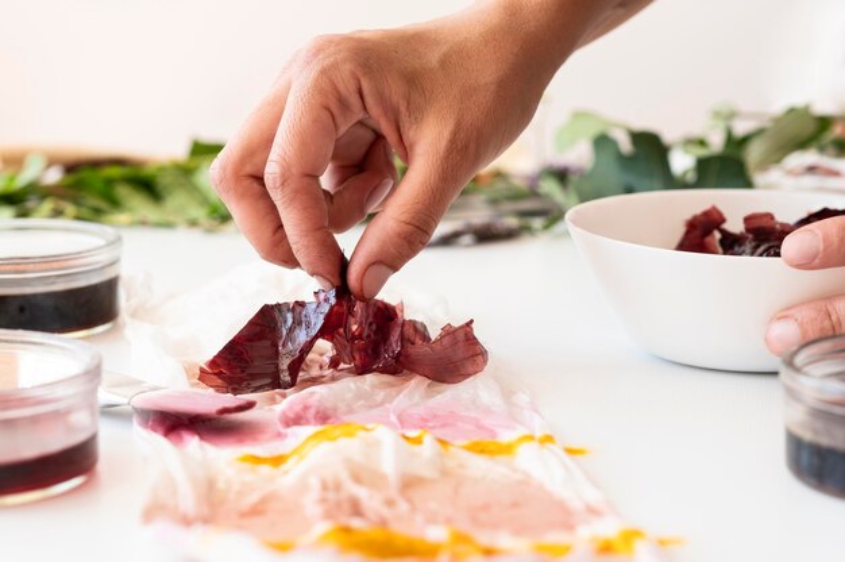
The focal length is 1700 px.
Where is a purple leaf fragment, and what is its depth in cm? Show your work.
Position in the image: (350, 342)
Edge pixels: (201, 366), (477, 339)
Span in the image = sqrt((477 - 201)**2 + (366 - 339)**2) = 277 px
Physical span ~ 10.5 cm
Distance from the camera = focal length * physical span / span in the image = 1700 * 10.5 / 277 = 64.4 cm
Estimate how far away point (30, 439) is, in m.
0.536
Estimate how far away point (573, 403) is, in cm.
63.6
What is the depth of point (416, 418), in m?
0.605
